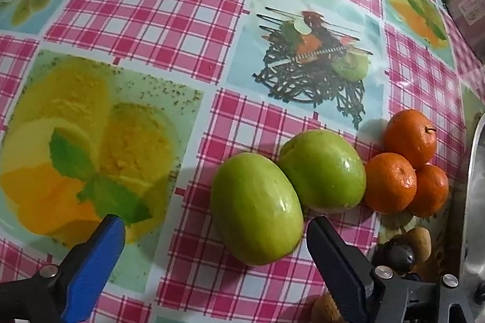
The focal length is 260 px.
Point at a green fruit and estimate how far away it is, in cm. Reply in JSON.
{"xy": [257, 216], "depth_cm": 9.9}
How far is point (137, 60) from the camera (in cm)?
14.4
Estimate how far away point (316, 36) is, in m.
0.166
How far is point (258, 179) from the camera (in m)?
0.104
